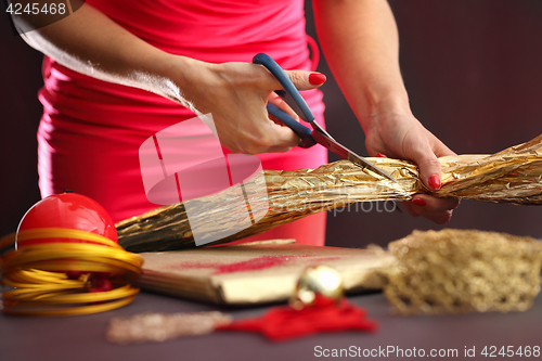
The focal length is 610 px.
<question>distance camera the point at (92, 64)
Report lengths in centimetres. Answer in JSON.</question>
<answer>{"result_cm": 60.5}</answer>
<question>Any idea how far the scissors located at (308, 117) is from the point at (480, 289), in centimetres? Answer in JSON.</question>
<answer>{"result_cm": 25.9}</answer>
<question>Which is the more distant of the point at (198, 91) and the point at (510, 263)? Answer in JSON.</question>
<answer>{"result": "point at (198, 91)"}</answer>
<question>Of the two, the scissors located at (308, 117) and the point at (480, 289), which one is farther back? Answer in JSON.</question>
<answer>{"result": "scissors located at (308, 117)"}</answer>
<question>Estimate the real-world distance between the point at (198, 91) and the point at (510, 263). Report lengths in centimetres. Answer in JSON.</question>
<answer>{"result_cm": 33.3}</answer>
